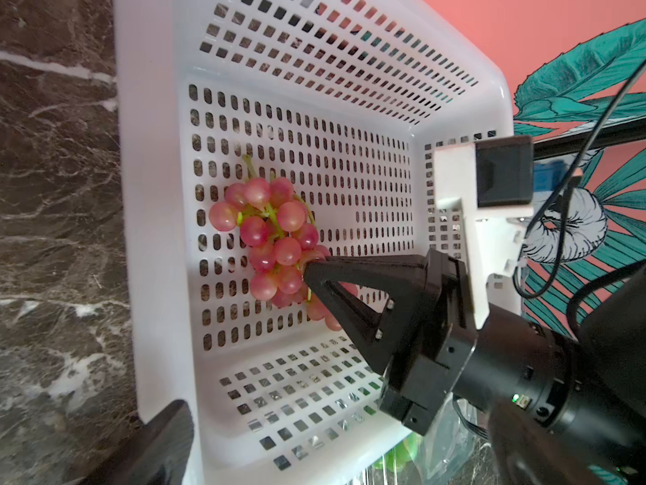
(1) How far is the surface at (301, 89) located from the surface at (438, 202) in mm?
Solution: Measured point to point, the surface at (301, 89) and the surface at (438, 202) are 169 millimetres apart.
(2) Distance of the surface at (620, 236) from the lens in mm?
Solution: From where the picture was taken, the surface at (620, 236) is about 559 millimetres away.
(3) In this image, is the surface at (75, 453) over 79 millimetres away from the camera?
Solution: Yep.
(4) What is the distance between the camera and the surface at (438, 202) in mm?
Solution: From the lens, the surface at (438, 202) is about 147 millimetres away.
(5) How far from the camera would you say the surface at (502, 133) is in mm?
Solution: The camera is separated from the surface at (502, 133) by 318 millimetres.
(6) Roughly how far is the surface at (75, 453) from the surface at (502, 133) in the actual scene in mm?
Solution: The surface at (502, 133) lies at a distance from the surface at (75, 453) of about 420 millimetres.
(7) Find the depth of the surface at (577, 454). Report lengths in mm.
Solution: Measured from the camera, the surface at (577, 454) is 146 millimetres away.
(8) In terms of distance from the camera, does the surface at (301, 89) exceed the surface at (450, 159)?
Solution: Yep.
